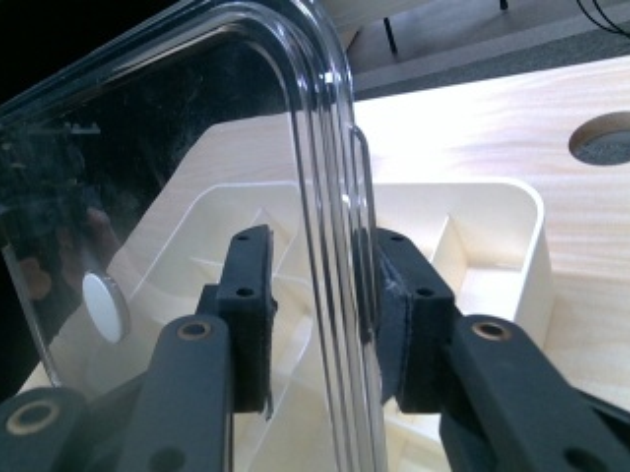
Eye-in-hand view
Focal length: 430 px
Query: Where in the image can you see the tray? It may not be in the frame, in which case answer "none".
Result: (542,256)
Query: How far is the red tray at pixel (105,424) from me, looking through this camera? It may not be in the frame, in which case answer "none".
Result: none
